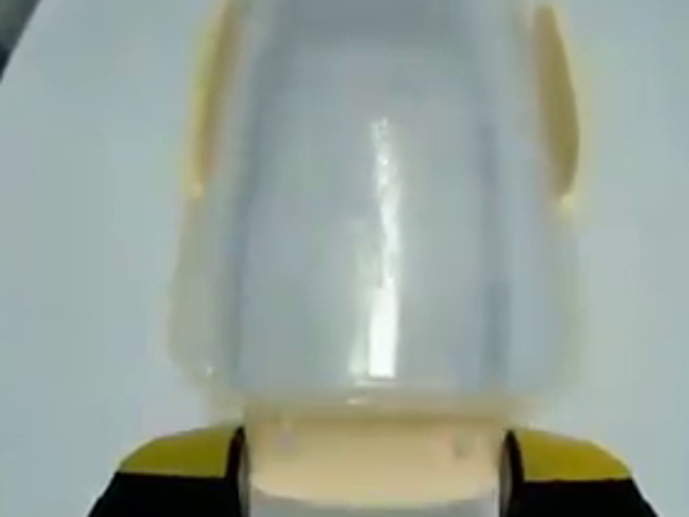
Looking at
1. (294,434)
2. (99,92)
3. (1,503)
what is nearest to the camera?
(294,434)

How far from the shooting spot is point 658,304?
198 mm

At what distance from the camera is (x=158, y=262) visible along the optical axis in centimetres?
20.7

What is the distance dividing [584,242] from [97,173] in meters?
0.220

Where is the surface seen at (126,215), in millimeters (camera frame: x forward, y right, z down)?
(214, -95, -17)

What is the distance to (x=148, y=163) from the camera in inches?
8.72

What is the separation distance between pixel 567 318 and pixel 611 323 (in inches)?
0.82

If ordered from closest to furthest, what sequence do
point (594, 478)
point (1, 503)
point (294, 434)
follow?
point (594, 478), point (294, 434), point (1, 503)

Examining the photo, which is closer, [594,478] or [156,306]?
[594,478]

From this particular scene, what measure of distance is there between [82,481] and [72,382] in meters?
0.041

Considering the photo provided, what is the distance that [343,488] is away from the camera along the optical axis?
119mm

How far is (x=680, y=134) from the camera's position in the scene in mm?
224

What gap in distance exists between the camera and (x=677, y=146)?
8.71 inches

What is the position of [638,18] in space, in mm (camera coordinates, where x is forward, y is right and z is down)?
(248, 174, -138)

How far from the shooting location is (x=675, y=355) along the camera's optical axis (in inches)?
7.50

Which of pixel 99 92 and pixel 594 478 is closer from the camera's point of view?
pixel 594 478

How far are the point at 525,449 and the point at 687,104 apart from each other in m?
0.232

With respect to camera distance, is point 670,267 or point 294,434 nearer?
point 294,434

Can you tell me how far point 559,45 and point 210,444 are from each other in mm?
243

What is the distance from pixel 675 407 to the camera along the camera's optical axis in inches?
7.23

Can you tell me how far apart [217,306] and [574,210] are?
0.507 ft

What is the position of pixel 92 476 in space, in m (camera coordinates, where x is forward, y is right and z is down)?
(0.180, -0.101, 0.090)

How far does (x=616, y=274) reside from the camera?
202mm
